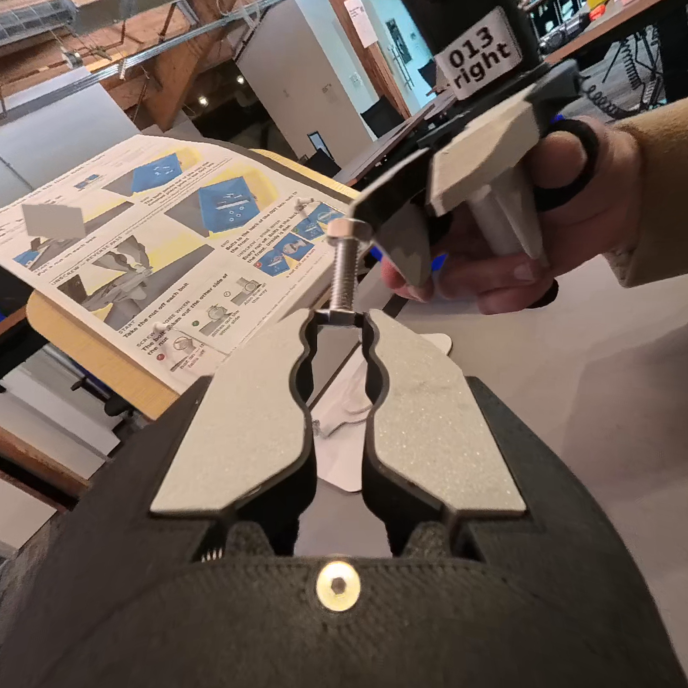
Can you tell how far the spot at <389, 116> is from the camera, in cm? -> Depth: 369.5 centimetres.
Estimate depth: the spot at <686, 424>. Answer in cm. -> I'd estimate 23.1 centimetres.
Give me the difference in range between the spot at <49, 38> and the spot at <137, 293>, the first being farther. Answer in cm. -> About 257.3 centimetres.
